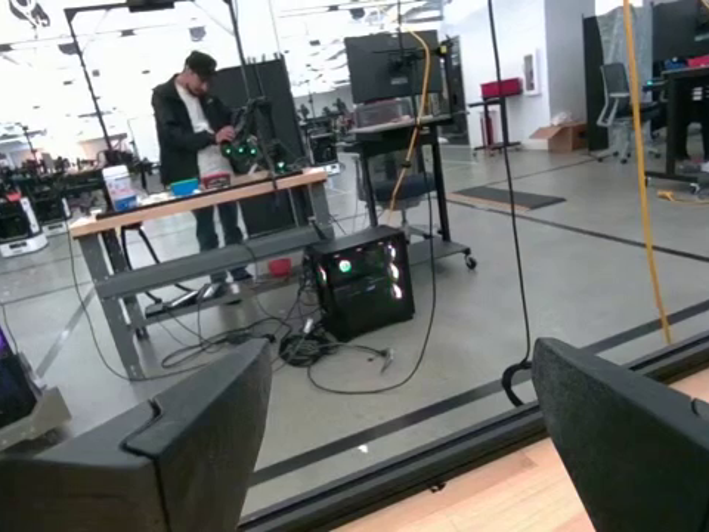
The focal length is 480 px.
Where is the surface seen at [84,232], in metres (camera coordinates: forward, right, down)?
(1.603, -0.907, -0.112)

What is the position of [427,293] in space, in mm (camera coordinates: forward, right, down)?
(2423, 370, 139)

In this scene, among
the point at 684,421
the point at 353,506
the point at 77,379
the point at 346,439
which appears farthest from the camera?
the point at 77,379

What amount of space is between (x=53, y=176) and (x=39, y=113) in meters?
0.506

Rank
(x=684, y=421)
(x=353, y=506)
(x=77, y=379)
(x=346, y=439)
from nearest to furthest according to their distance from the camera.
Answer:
(x=684, y=421) → (x=353, y=506) → (x=346, y=439) → (x=77, y=379)

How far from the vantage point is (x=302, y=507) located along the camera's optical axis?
317mm

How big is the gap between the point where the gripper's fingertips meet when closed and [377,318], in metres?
2.068

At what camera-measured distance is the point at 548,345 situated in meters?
0.100

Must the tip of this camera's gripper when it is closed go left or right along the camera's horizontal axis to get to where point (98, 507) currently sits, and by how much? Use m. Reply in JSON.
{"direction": "left", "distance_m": 0.036}

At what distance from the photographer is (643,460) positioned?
70 mm

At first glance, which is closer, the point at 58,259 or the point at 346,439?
the point at 346,439

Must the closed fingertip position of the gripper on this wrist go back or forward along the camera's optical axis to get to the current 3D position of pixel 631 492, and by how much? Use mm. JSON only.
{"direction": "back", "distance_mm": 36}

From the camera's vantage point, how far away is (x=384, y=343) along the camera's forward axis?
2.013m

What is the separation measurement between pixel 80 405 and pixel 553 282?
2122 millimetres

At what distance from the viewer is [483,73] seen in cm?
448.0

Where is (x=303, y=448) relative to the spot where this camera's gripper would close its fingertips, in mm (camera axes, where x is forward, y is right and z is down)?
(1390, -171, 555)

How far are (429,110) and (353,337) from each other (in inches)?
47.72

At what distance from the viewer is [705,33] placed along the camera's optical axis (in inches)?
109.12

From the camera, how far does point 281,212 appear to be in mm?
2370

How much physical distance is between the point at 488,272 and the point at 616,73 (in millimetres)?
2557

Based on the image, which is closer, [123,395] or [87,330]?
[123,395]

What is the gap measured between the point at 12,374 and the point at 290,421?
1.027 metres

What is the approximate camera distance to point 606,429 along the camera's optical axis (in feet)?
0.258

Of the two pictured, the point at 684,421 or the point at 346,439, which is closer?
the point at 684,421

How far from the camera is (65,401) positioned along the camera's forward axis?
1941 mm

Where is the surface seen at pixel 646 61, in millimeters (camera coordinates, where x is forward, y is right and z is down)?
(3135, 1927, -1351)

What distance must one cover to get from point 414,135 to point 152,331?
1.679 m
